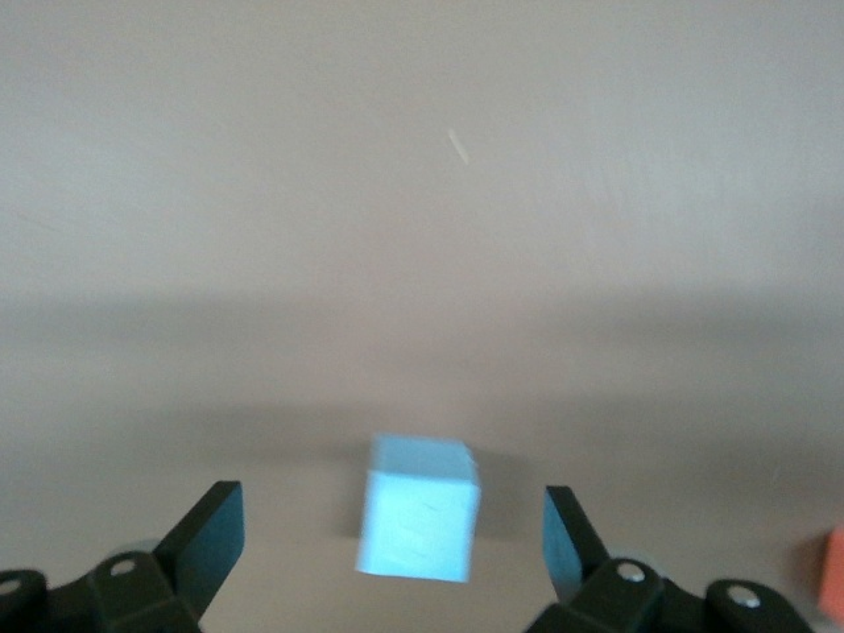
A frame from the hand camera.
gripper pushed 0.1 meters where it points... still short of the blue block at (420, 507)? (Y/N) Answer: N.
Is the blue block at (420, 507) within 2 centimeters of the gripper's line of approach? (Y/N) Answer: N.
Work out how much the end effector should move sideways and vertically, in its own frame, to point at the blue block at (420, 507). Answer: 0.007 meters to the right, then 0.036 meters down.
